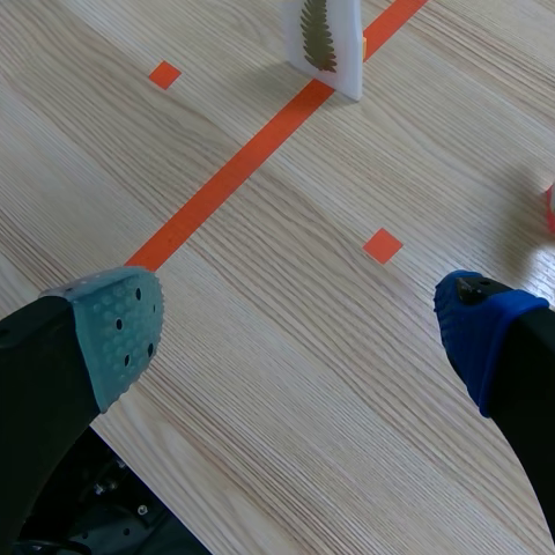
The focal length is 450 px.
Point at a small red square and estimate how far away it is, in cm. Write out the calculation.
Position in the image: (384, 245)
Edge pixels: (372, 256), (392, 236)
Size in pixels = √((392 - 372)² + (256 - 236)²) = 28 px
Physical size ≈ 2.1 cm
Distance from the camera = focal length · physical size / size in pixels = 450 · 2.1 / 28 = 33.8 cm
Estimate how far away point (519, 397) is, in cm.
9.5
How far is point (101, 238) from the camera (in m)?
0.316
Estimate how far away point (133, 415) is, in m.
0.284
